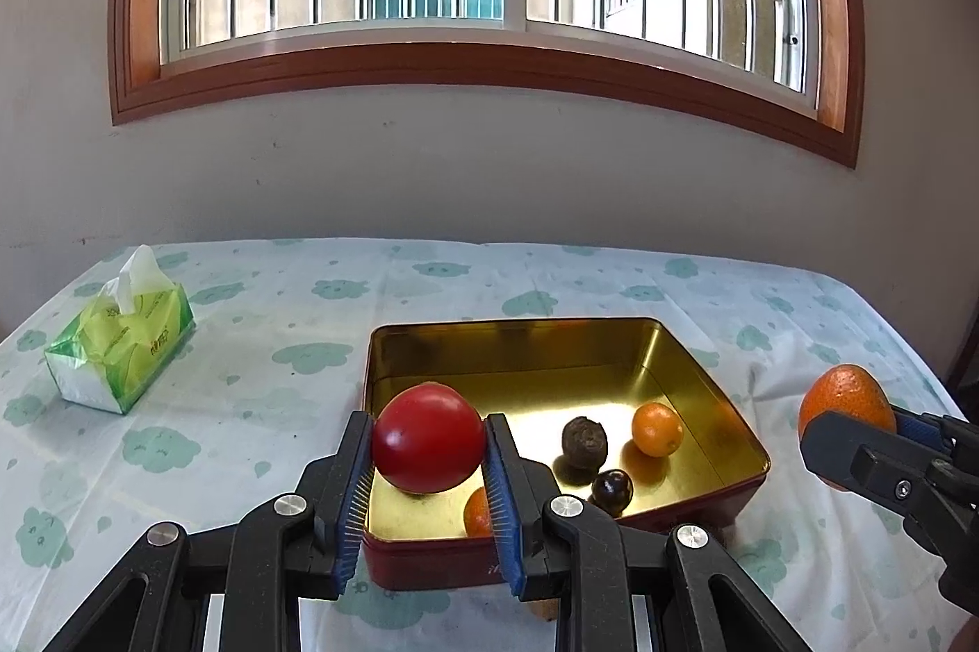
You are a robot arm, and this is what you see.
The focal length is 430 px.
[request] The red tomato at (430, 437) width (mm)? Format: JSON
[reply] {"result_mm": 29}
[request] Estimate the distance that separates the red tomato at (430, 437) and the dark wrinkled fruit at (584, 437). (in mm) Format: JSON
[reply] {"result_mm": 182}
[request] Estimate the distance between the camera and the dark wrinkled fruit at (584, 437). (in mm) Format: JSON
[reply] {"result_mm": 250}
